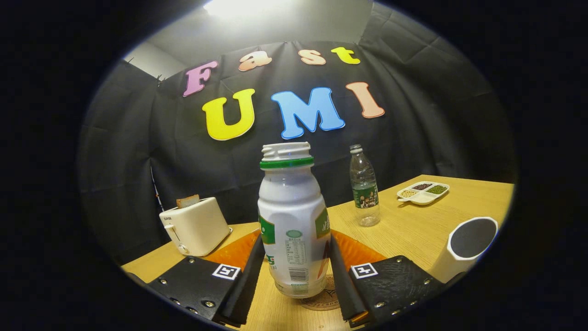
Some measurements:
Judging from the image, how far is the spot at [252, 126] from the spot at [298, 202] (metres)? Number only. 0.668
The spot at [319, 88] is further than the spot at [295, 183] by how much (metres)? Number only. 0.622
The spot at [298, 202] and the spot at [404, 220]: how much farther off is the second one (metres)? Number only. 0.185
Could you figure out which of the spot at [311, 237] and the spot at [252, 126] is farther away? spot at [252, 126]
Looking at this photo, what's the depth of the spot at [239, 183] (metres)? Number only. 0.641
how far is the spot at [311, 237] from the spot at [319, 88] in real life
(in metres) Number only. 0.861
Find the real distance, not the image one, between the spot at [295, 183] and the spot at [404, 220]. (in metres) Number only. 0.337
